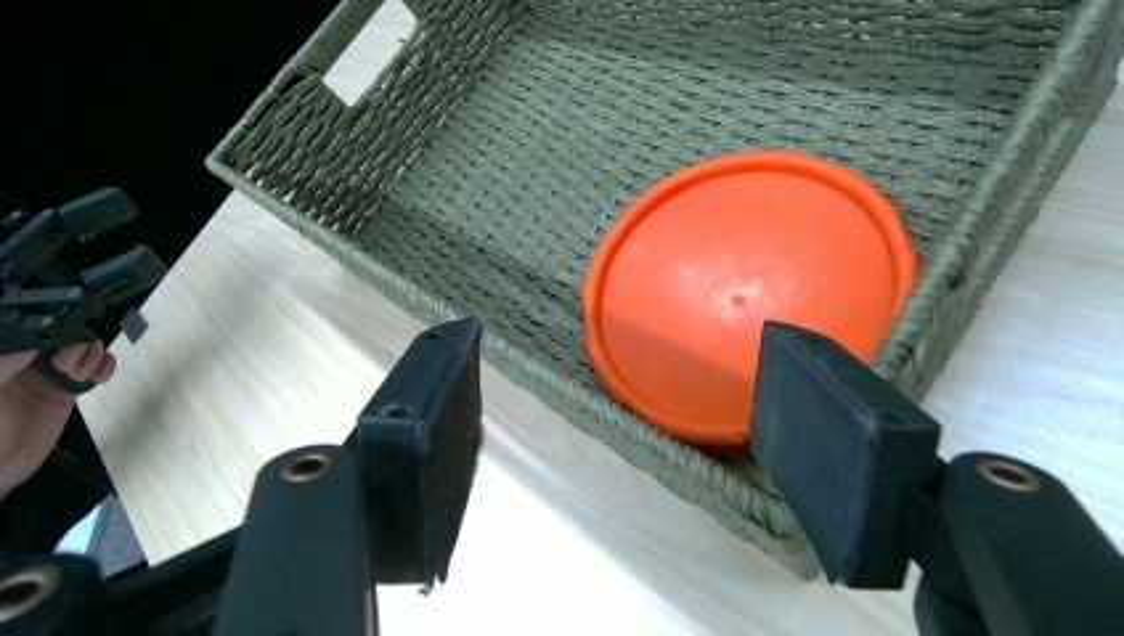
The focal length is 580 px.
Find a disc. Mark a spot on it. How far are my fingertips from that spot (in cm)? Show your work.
Where the fingertips would meet: pixel (606, 351), depth ≈ 11.2 cm
Disc: pixel (748, 290), depth ≈ 26.9 cm
Forward = object depth - fingertip depth = 26.9 - 11.2 = 15.7 cm
Right of the fingertips ≈ 7.9 cm
Down from the fingertips ≈ -1.9 cm
Straight-line distance = sqrt(forward^2 + right^2 + down^2) = sqrt(15.7^2 + 7.9^2 + (-1.9)^2) = 17.7 cm
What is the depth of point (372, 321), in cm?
40.5
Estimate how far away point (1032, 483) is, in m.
0.07
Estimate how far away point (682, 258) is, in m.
0.29
